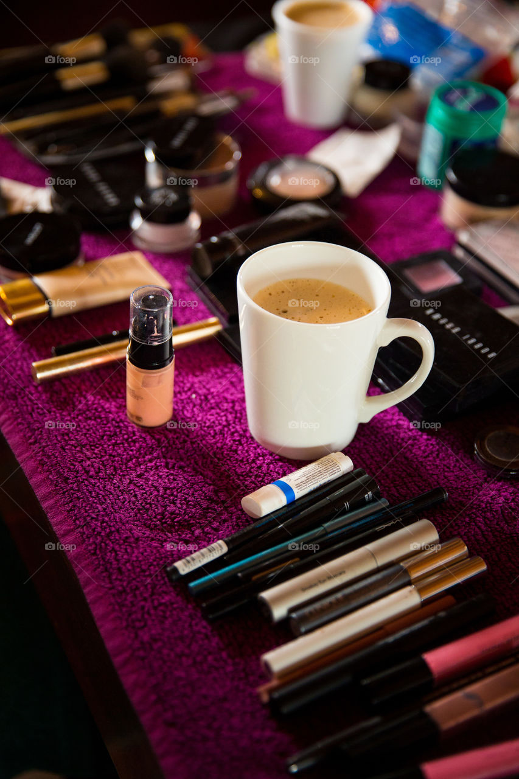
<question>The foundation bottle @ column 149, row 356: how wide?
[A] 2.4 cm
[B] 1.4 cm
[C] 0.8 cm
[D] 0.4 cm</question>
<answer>[A] 2.4 cm</answer>
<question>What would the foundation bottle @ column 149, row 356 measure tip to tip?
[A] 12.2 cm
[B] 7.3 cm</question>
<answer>[B] 7.3 cm</answer>
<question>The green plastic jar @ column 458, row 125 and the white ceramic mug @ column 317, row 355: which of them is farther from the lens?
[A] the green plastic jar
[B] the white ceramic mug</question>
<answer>[A] the green plastic jar</answer>
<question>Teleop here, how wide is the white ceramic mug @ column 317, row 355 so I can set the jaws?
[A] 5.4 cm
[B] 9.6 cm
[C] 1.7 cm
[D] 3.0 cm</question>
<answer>[B] 9.6 cm</answer>
